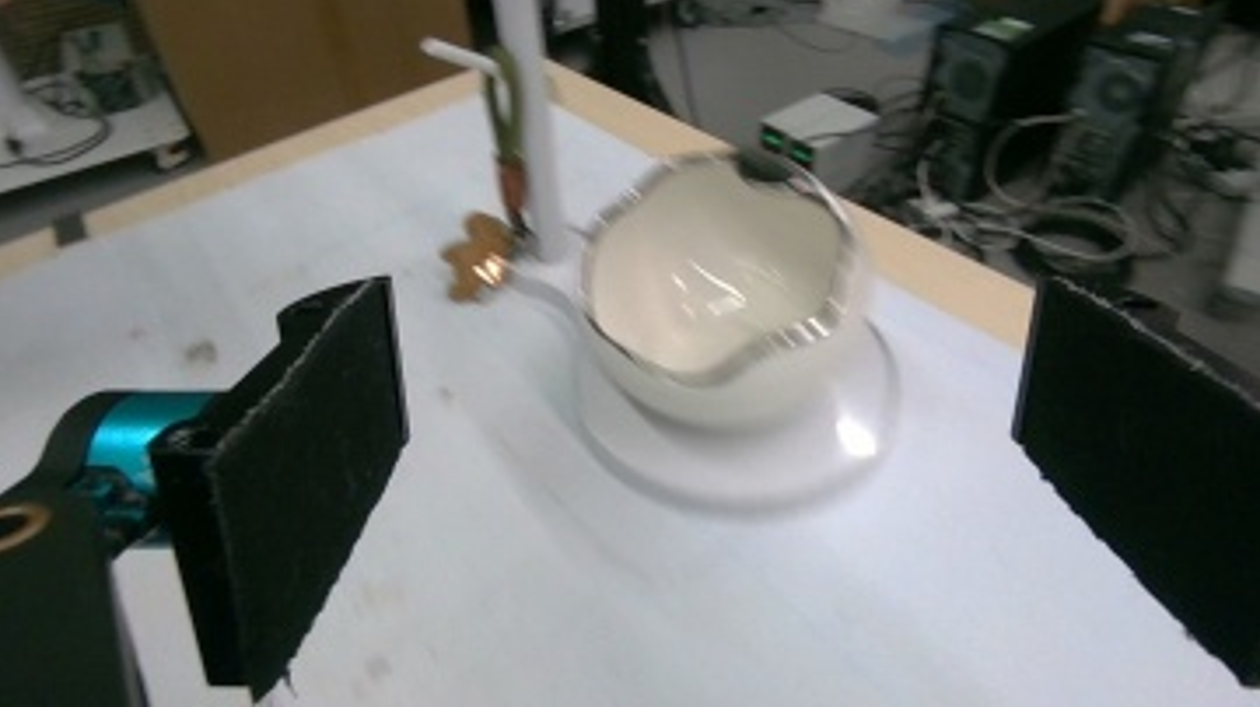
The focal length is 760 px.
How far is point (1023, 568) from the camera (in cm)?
31.5
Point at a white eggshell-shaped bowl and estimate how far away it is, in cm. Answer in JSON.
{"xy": [726, 260], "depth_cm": 38.0}
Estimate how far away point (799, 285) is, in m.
0.350
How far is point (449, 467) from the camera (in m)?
0.370
